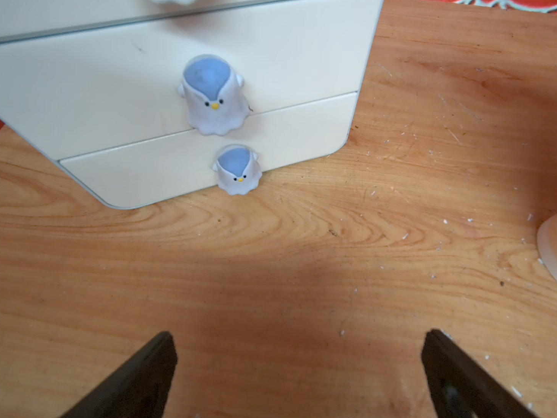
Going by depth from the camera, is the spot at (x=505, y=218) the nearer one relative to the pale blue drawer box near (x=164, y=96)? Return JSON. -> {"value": false}
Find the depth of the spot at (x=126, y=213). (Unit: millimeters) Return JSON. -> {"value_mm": 188}
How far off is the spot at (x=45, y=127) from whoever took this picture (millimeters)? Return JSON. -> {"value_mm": 119}
